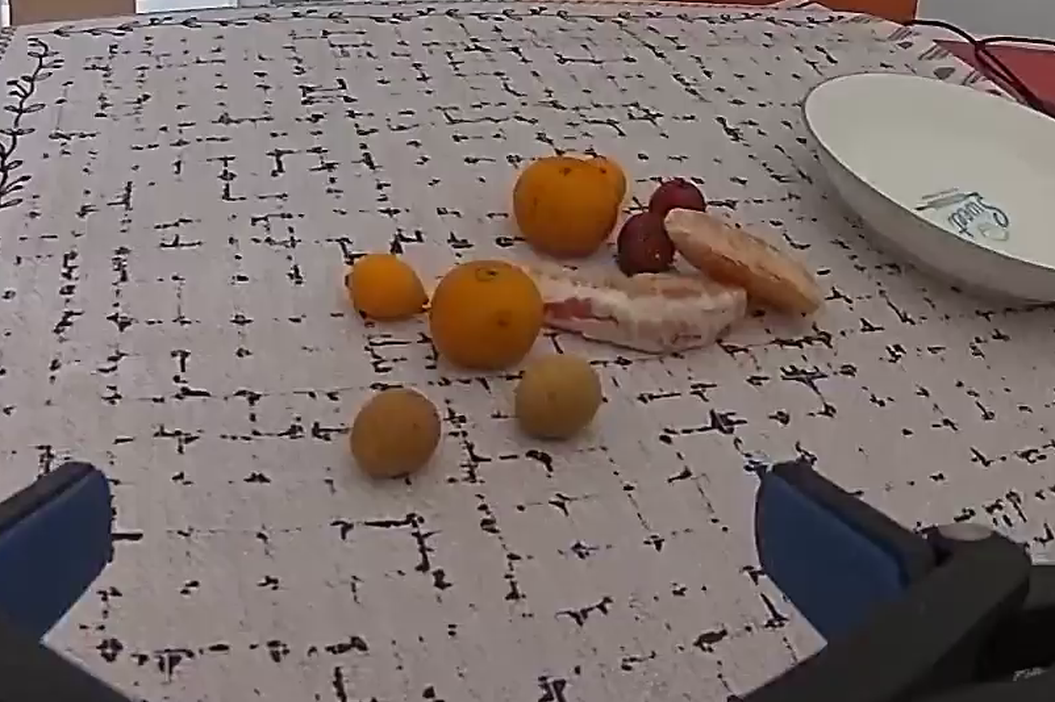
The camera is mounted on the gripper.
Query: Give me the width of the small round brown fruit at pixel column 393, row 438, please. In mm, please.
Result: 28 millimetres
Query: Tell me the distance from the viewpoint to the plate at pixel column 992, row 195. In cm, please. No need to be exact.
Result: 47 centimetres
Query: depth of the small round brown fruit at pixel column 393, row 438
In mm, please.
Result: 286 millimetres
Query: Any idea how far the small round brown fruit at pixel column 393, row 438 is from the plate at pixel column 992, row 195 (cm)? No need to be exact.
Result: 37 centimetres
